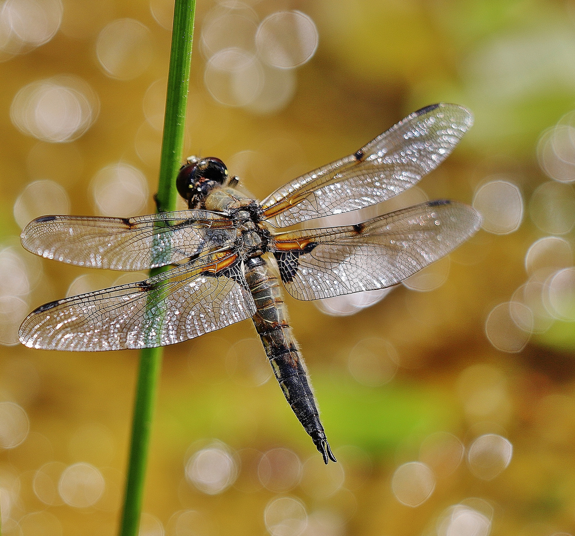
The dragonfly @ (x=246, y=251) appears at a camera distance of 11.0 cm.
